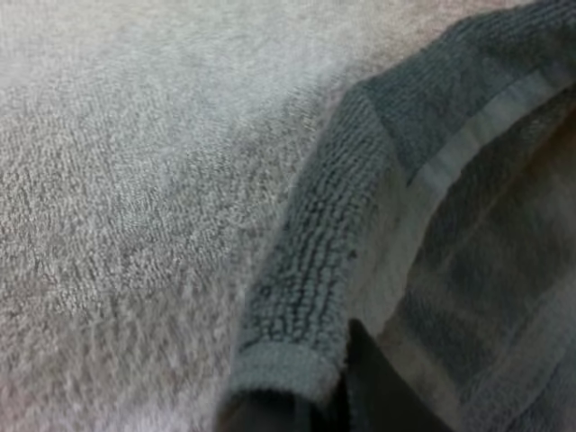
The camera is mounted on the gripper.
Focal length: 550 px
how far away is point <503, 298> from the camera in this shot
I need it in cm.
About 19.1 cm.
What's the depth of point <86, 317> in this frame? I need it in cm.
About 24.7 cm.
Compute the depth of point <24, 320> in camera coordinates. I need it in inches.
About 9.5 in.
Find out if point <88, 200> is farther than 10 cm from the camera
Yep.
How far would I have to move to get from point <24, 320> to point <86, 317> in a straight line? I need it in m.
About 0.026 m.
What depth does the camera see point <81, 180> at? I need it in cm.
About 25.3 cm.
